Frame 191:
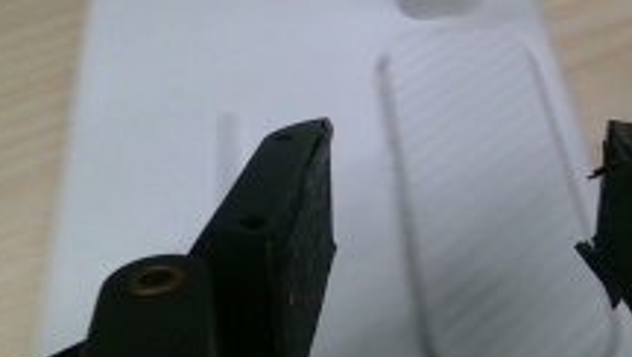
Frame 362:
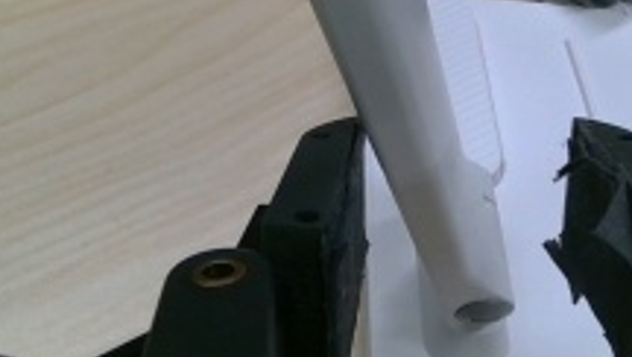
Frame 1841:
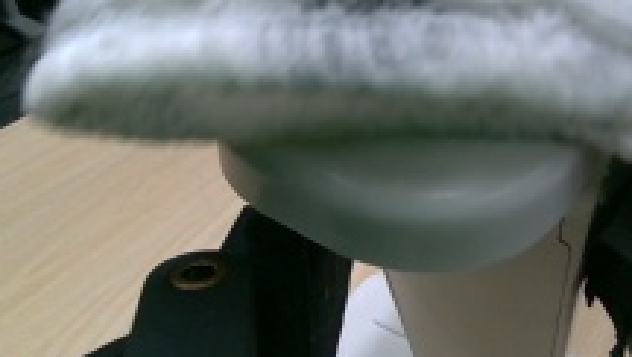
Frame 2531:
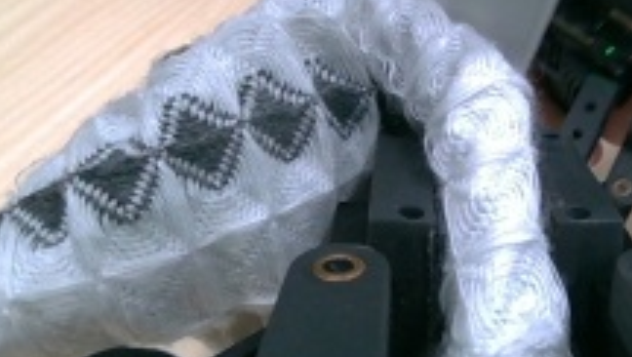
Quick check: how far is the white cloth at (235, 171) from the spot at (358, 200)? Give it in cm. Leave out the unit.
2.0
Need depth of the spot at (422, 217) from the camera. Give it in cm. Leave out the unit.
7.9
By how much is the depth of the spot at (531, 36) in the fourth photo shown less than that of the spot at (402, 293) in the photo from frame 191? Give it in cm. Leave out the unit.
5.7
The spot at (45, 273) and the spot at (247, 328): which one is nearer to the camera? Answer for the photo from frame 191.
spot at (247, 328)
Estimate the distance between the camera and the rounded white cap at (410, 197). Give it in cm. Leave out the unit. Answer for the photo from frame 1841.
5.9
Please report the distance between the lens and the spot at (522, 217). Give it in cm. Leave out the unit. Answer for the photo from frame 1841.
5.9
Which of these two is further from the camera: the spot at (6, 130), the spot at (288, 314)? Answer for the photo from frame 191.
spot at (6, 130)
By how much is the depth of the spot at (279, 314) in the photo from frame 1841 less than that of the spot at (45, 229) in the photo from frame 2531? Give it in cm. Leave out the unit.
2.6
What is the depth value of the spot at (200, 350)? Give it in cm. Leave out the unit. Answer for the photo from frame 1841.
6.5
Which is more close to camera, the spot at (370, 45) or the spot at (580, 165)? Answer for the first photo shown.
spot at (580, 165)
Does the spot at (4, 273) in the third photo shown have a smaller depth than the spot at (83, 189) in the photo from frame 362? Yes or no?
No.
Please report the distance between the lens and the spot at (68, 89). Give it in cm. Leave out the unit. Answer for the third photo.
7.2
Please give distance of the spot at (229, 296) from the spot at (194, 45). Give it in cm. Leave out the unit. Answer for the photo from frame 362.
19.8
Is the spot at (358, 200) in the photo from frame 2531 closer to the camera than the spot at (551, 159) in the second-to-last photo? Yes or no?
No.
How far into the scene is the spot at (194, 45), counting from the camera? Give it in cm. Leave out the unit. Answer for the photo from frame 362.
25.3
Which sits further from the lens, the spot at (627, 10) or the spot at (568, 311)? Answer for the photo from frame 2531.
spot at (627, 10)
